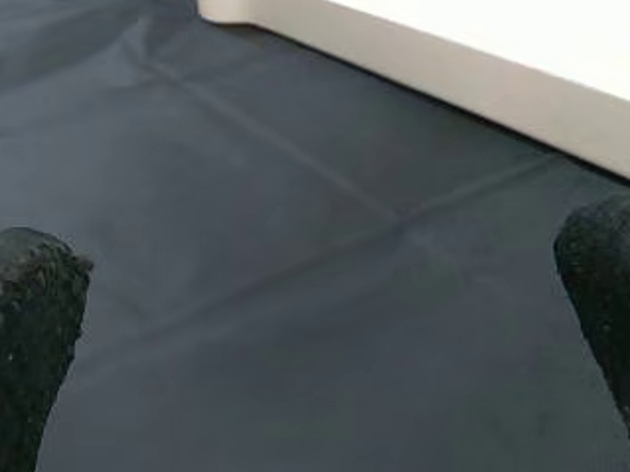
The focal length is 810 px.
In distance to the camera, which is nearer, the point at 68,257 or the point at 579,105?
the point at 68,257

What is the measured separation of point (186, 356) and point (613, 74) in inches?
8.55

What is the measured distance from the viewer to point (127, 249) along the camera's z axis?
30.4 cm

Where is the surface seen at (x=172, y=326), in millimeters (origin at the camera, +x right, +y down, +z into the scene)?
(-48, 30, 264)

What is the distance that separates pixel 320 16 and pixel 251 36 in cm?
6.2

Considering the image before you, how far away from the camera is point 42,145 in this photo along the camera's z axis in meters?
0.385

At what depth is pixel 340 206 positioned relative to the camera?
33.1cm

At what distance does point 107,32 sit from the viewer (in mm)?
532

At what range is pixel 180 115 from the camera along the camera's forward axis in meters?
0.413

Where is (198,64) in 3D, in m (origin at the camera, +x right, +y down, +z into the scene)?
(-0.071, -0.105, 0.474)

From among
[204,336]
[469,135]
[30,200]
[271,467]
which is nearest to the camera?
[271,467]

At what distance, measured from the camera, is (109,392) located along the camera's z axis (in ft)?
0.784

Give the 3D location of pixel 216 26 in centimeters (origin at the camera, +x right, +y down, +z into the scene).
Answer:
(-6.9, -14.5, 53.6)

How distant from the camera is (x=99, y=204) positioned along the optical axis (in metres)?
0.336

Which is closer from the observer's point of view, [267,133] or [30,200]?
[30,200]

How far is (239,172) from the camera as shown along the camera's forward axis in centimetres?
35.8

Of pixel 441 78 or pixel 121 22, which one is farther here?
pixel 121 22

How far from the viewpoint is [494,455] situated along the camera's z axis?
8.53 inches

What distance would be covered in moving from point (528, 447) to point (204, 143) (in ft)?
0.736

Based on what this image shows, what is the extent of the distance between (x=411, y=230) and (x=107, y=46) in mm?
286

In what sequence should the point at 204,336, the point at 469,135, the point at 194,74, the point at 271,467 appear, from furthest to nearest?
the point at 194,74 > the point at 469,135 > the point at 204,336 > the point at 271,467

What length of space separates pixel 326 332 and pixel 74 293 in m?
0.169

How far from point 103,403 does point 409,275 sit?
0.377ft
